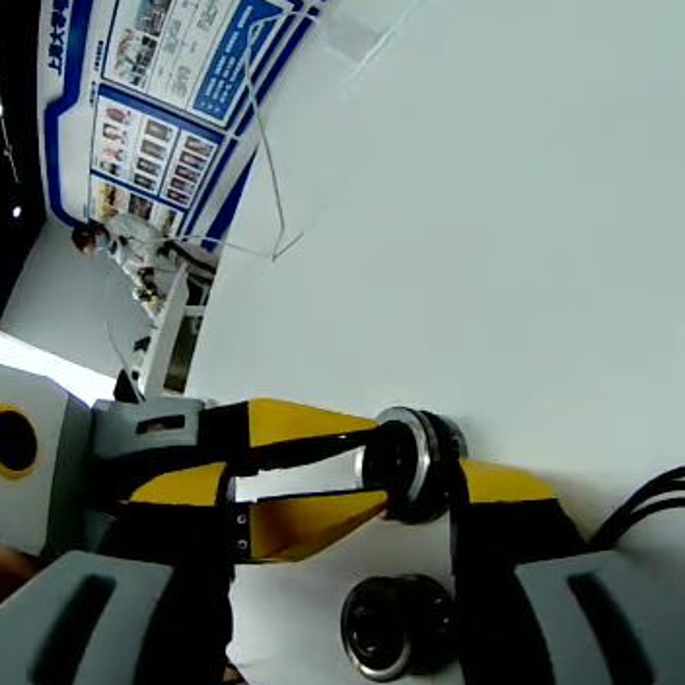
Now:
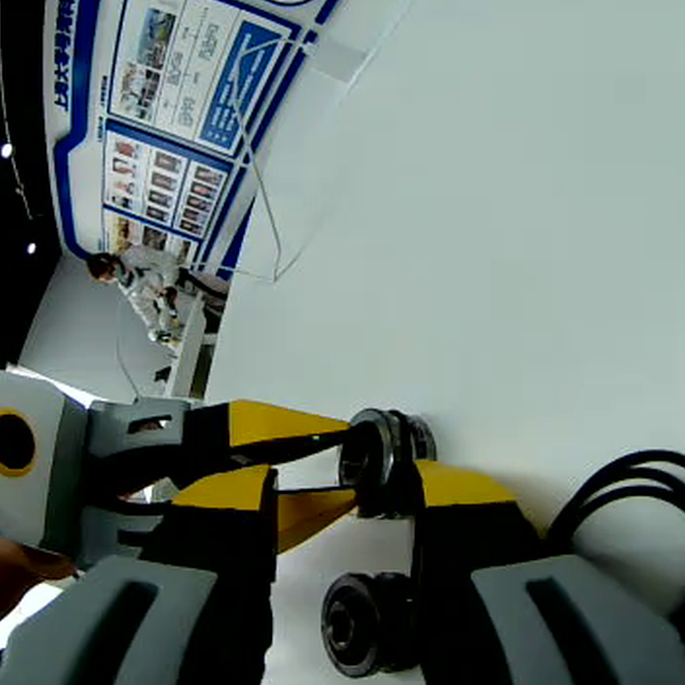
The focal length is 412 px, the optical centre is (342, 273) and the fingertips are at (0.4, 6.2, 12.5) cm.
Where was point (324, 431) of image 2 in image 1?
[350, 430]
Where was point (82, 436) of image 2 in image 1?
[86, 436]
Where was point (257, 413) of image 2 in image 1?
[280, 412]
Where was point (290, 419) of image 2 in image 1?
[314, 418]
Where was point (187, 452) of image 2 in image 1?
[199, 450]
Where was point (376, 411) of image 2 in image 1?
[407, 410]
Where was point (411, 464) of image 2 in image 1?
[454, 462]
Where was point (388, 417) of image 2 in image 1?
[420, 417]
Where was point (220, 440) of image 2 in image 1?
[239, 441]
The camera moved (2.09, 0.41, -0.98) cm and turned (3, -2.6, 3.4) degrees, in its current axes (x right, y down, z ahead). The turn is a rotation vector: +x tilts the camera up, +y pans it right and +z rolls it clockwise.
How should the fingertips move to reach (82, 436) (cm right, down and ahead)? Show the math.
Match in image 1: (86, 436)
Lens distortion: too large to triangulate
Depth: about 14.6 cm
Right of the camera: about -11.6 cm
Down from the camera: about 7.3 cm
From the fingertips = (right, down, depth) - fingertips = (-11.6, 7.3, 14.6) - (0.4, 6.2, 12.5) = (-12.0, 1.1, 2.1) cm
Between the fingers? no
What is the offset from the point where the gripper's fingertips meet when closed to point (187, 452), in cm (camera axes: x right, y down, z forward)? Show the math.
Match in image 1: (199, 450)
Lens distortion: too large to triangulate
Depth: about 14.8 cm
Right of the camera: about -6.3 cm
Down from the camera: about 7.3 cm
From the fingertips = (right, down, depth) - fingertips = (-6.3, 7.3, 14.8) - (0.4, 6.2, 12.5) = (-6.7, 1.1, 2.3) cm
Between the fingers? no
